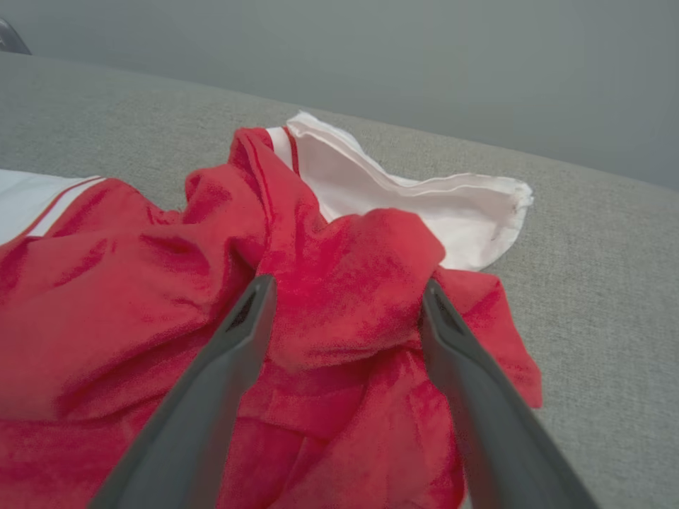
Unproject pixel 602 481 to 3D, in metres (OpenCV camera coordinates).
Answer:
(0.114, 0.098, 0.148)

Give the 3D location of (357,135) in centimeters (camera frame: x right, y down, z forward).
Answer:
(1.4, -9.2, 26.8)

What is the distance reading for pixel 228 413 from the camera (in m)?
0.072

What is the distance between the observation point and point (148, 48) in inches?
20.06

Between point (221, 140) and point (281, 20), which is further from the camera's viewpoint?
point (281, 20)

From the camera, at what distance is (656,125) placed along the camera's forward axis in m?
0.367

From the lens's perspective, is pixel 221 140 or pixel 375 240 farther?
pixel 221 140

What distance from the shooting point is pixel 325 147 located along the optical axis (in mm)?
166

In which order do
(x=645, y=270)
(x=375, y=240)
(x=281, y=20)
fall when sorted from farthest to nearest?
(x=281, y=20)
(x=645, y=270)
(x=375, y=240)

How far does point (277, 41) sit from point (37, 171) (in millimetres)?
328

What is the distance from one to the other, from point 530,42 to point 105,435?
0.452 metres

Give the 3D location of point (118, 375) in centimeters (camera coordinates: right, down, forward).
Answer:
(-8.0, 4.4, 12.3)

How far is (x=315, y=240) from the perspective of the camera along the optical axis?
12.8 cm

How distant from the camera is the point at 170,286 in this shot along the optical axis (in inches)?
4.75

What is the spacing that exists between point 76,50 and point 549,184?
738 millimetres

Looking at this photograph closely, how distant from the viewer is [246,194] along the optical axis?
0.133 meters

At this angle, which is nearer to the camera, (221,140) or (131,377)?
(131,377)

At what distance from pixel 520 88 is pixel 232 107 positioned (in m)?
0.312

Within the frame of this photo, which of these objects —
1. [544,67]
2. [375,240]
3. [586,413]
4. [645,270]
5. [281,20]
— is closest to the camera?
[375,240]

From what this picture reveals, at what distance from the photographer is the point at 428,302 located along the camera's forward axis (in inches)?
3.80

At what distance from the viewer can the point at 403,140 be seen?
0.269 meters

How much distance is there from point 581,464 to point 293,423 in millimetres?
129

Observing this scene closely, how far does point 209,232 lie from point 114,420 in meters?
0.084
